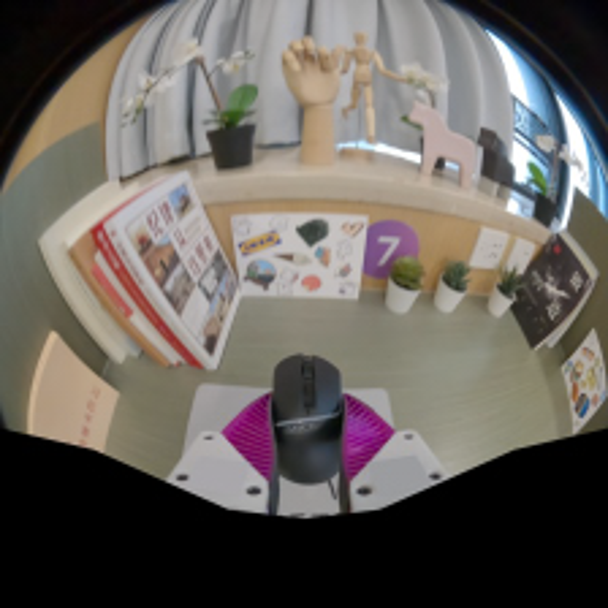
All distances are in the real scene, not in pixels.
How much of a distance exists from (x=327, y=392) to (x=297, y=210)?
0.272 meters

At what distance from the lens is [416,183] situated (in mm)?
289

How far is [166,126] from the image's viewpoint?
14.54 inches

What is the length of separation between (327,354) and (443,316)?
233 mm

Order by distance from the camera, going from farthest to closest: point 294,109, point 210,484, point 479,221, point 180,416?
1. point 294,109
2. point 479,221
3. point 180,416
4. point 210,484

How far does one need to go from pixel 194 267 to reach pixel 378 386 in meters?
0.292

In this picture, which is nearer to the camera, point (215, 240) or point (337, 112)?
point (215, 240)

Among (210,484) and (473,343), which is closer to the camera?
(210,484)

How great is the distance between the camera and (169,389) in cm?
28.2

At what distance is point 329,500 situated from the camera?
18.9 cm

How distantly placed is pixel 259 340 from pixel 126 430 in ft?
0.847

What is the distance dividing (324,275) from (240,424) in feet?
1.011

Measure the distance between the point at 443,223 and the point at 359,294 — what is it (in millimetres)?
196

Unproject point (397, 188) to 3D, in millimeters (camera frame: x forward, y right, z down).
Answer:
(293, 133, -164)

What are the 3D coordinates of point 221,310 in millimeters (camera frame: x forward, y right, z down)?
(344, -125, 11)

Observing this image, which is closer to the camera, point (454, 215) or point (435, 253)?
point (454, 215)

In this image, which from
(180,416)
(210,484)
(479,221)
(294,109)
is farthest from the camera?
(294,109)

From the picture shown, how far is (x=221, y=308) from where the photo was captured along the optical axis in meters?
0.345

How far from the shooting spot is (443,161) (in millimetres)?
424

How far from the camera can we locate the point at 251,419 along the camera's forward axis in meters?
0.113

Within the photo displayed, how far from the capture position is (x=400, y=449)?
81mm

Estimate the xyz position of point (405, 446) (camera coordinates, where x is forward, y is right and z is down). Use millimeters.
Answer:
(83, 44, 63)

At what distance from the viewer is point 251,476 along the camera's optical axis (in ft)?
0.225
